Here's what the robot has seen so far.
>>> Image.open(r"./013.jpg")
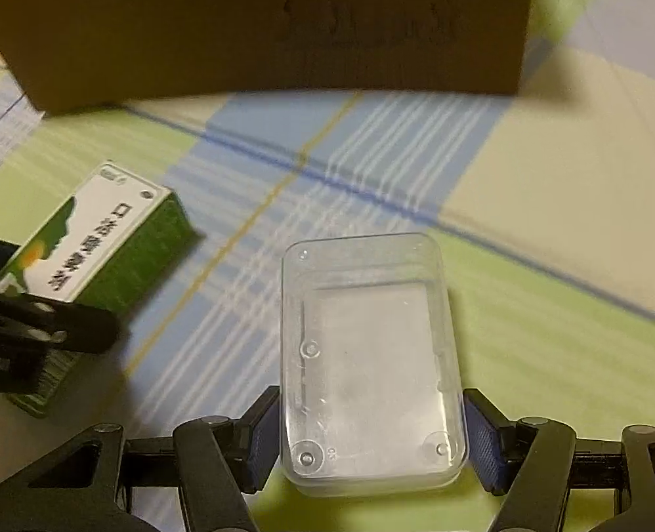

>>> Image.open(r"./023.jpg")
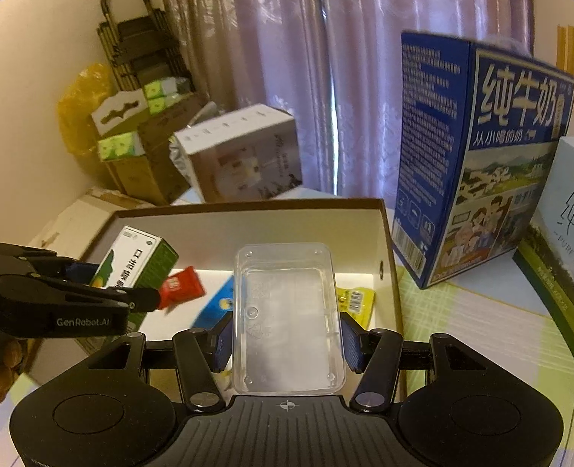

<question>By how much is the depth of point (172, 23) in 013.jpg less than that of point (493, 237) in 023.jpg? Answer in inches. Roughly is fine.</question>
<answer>2</answer>
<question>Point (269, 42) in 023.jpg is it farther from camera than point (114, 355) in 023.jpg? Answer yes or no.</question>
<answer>yes</answer>
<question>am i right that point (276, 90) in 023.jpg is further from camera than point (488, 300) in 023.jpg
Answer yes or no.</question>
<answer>yes</answer>
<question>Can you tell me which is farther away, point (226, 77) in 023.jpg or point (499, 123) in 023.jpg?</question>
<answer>point (226, 77) in 023.jpg</answer>
